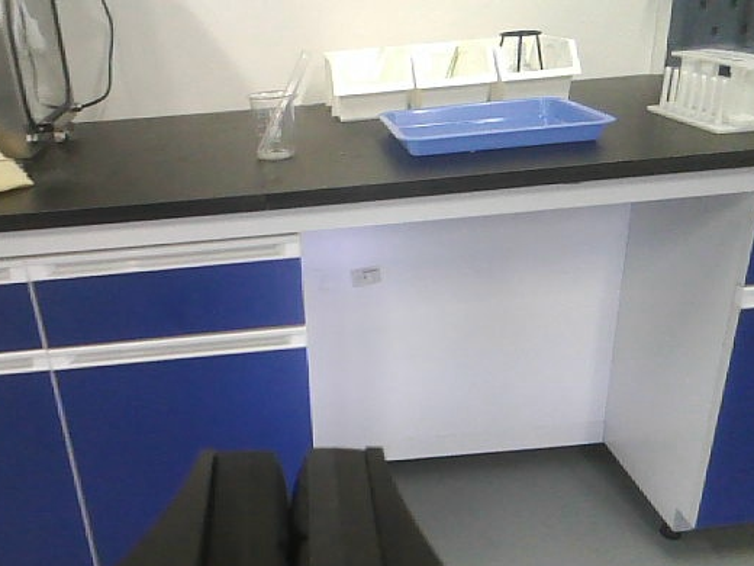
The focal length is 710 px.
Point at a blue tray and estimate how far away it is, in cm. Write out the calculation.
Pixel: (574, 124)
Edge pixels: (393, 134), (610, 114)
Size in pixels = sqrt((610 - 393)^2 + (134 - 114)^2) = 218 px
Actual size ≈ 32.3 cm
Depth = focal length * actual size / size in pixels = 710 * 32.3 / 218 = 105.2 cm
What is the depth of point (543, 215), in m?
1.38
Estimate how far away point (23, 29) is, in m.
1.26
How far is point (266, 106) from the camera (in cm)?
112.4
